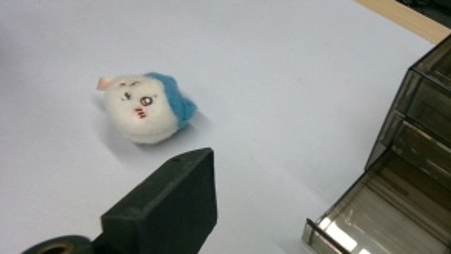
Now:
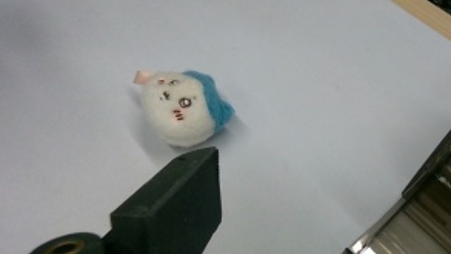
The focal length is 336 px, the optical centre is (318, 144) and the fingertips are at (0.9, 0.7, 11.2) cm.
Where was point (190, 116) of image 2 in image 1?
[152, 113]
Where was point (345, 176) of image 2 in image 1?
[309, 159]
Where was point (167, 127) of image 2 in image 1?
[130, 125]
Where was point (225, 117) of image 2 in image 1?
[188, 113]
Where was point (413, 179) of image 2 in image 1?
[372, 154]
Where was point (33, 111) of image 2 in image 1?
out of view
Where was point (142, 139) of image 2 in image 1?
[108, 140]
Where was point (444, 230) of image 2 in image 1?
[406, 199]
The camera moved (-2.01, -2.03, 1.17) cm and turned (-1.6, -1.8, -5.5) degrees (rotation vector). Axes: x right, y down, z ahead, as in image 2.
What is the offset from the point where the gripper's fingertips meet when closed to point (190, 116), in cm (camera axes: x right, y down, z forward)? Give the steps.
In image 1: (152, 113)
Lens distortion: small
Corrected for the turn = (152, 113) rotated by (1.6, 1.8, 5.5) degrees = (168, 89)
Shift in y = 89 - 116 = -27 px
Pixels from centre = 89 - 144 = -55 px
Depth = (focal length × move down - pixels from centre × move ahead) / shift = (336 × (-2.03) - (-55) × 1.17) / (-27) = (-682.08 - (-64.35)) / (-27) = -617.73 / (-27) = 22.9 cm
Right of the camera = (x - centre x) × depth / focal length = (190 - 318) × 22.9 / 336 = -8.7 cm
Down from the camera = (y - centre y) × depth / focal length = (116 - 144) × 22.9 / 336 = -1.9 cm
Offset = (right, down, depth) - fingertips = (-8.7, -1.9, 22.9) - (0.9, 0.7, 11.2) = (-9.6, -2.6, 11.7) cm
Between the fingers? no
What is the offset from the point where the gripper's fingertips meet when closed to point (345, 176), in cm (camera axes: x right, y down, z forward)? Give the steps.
In image 1: (309, 159)
Lens distortion: small
Corrected for the turn = (309, 159) rotated by (1.6, 1.8, 5.5) degrees = (319, 149)
Shift in y = 149 - 176 = -27 px
Pixels from centre = 149 - 144 = 5 px
Depth = (focal length × move down - pixels from centre × move ahead) / shift = (336 × (-2.03) - 5 × 1.17) / (-27) = (-682.08 - 5.85) / (-27) = -687.93 / (-27) = 25.5 cm
Right of the camera = (x - centre x) × depth / focal length = (345 - 318) × 25.5 / 336 = 2.0 cm
Down from the camera = (y - centre y) × depth / focal length = (176 - 144) × 25.5 / 336 = 2.4 cm
Offset = (right, down, depth) - fingertips = (2.0, 2.4, 25.5) - (0.9, 0.7, 11.2) = (1.1, 1.7, 14.3) cm
Between the fingers? no
